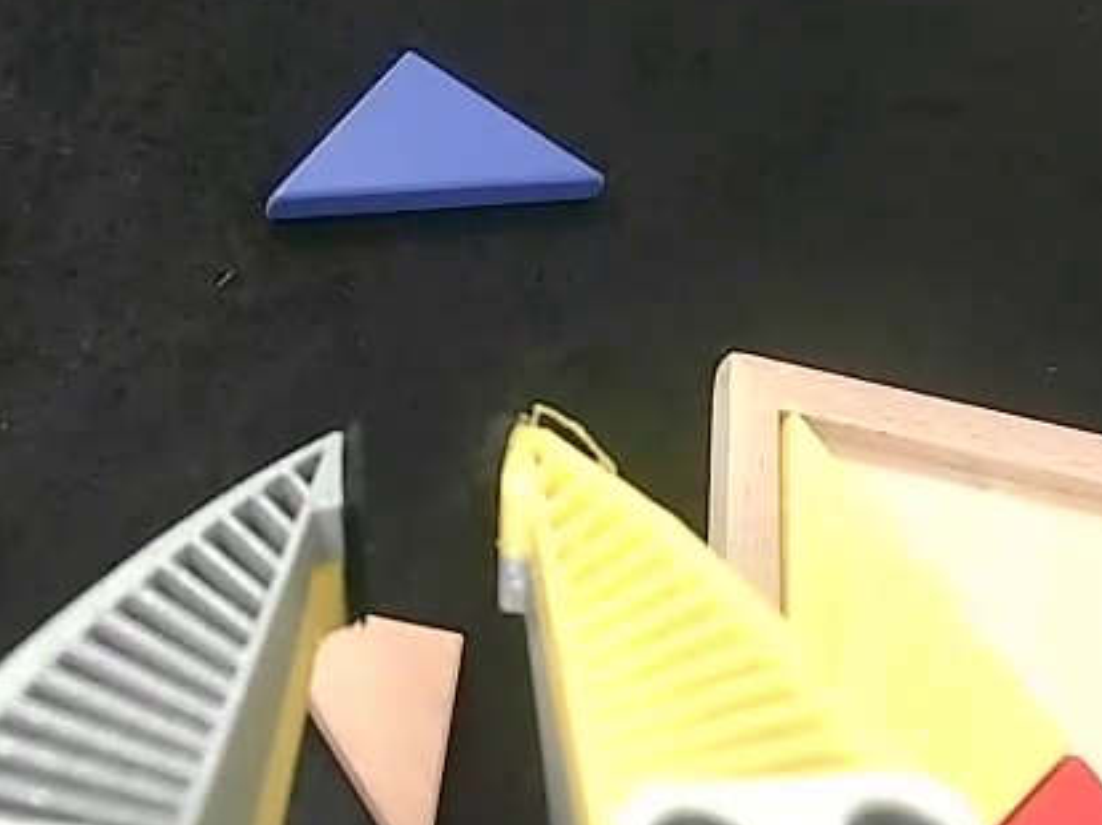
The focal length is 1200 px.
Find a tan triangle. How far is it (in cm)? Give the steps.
Pixel: (387, 674)
Edges: (326, 740), (445, 758)
Span in pixels = √((445 - 326)² + (758 - 740)²) = 120 px
Real span ≈ 1.8 cm
Distance from the camera = focal length × real span / span in pixels = 1200 × 1.8 / 120 = 18.0 cm
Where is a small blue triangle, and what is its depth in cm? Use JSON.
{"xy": [421, 142], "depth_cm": 23.5}
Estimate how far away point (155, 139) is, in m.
0.235
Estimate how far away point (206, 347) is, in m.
0.214
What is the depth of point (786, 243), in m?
0.252
